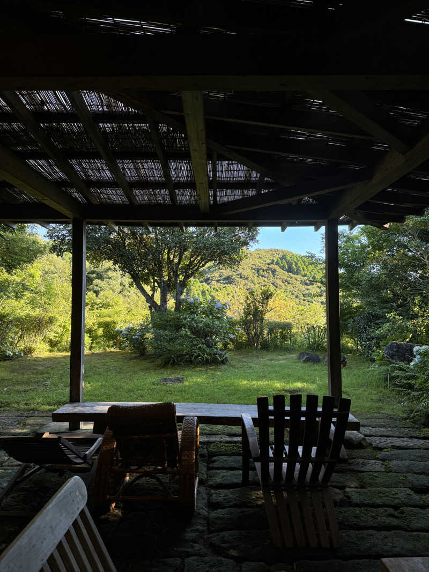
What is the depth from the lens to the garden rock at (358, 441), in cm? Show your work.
Edge pixels: (343, 443), (369, 443)
True size across the line of sight ≈ 27.1 cm
Size in pixels = 369 − 343 = 26 px
Focal length ≈ 360 px
Depth = focal length × true size ÷ size in pixels = 360 × 27.1 ÷ 26 = 375.2 cm
